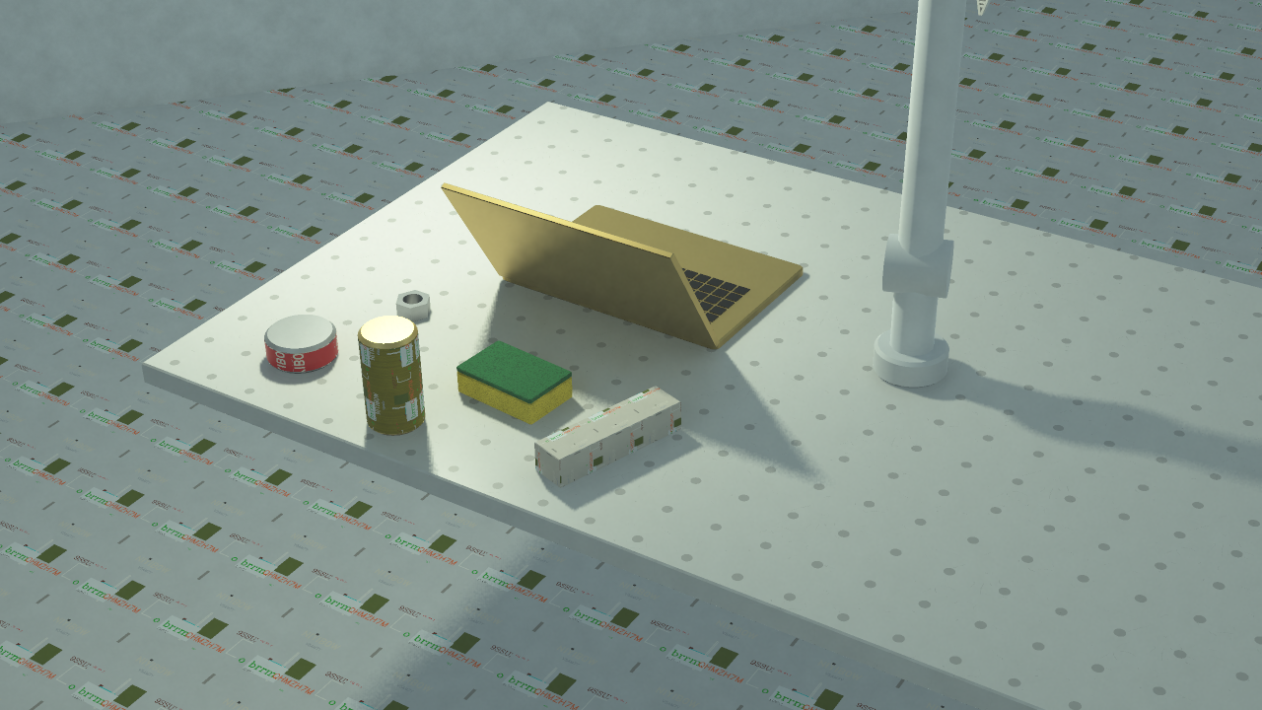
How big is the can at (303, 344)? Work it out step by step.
Real size ≈ 8.4 cm
Opposite edges: (265, 344), (337, 344)
Apparent size = 337 − 265 = 72 px
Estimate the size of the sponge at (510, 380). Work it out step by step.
Real size ≈ 12.4 cm
Opposite edges: (466, 361), (562, 403)
Apparent size = √((562 − 466)² + (403 − 361)²) = 105 px
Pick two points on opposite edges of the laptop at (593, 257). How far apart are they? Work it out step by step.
Real size ≈ 38.5 cm
Opposite edges: (461, 218), (763, 309)
Apparent size = √((763 − 461)² + (309 − 218)²) = 315 px
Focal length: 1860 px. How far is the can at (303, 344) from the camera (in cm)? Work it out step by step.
Distance from the camera = focal length × real size ÷ apparent size = 1860 × 8.4 ÷ 72 = 217.0 cm
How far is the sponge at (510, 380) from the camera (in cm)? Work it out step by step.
Distance from the camera = focal length × real size ÷ apparent size = 1860 × 12.4 ÷ 105 = 219.7 cm
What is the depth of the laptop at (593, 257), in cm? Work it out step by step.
Distance from the camera = focal length × real size ÷ apparent size = 1860 × 38.5 ÷ 315 = 227.3 cm
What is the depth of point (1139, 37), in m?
5.176
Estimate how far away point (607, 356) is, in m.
2.220
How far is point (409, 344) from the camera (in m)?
2.032
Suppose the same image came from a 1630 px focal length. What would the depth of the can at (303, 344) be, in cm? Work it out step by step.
Distance from the camera = focal length × real size ÷ apparent size = 1630 × 8.4 ÷ 72 = 190.2 cm
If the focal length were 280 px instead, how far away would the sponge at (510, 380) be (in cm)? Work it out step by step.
Distance from the camera = focal length × real size ÷ apparent size = 280 × 12.4 ÷ 105 = 33.1 cm
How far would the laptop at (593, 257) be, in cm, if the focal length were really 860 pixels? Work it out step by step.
Distance from the camera = focal length × real size ÷ apparent size = 860 × 38.5 ÷ 315 = 105.1 cm
